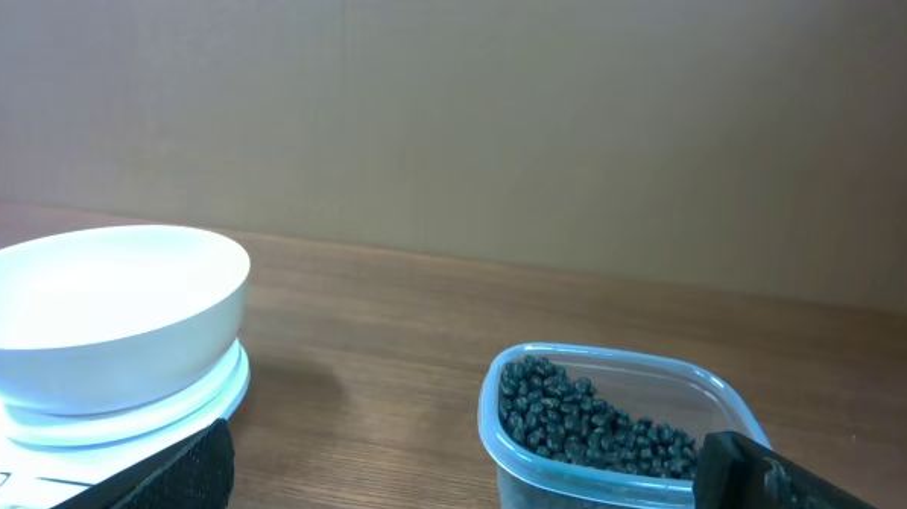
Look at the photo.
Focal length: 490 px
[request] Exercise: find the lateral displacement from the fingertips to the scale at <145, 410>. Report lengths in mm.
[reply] 196 mm to the left
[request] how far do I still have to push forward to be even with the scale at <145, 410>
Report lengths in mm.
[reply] 156 mm
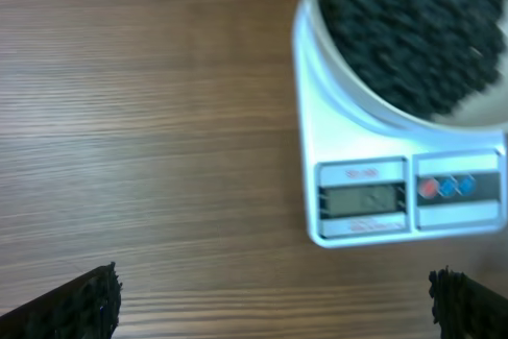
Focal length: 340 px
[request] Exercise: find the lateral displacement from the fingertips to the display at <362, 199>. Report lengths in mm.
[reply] 57 mm to the right
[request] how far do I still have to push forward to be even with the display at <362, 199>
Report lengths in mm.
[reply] 140 mm
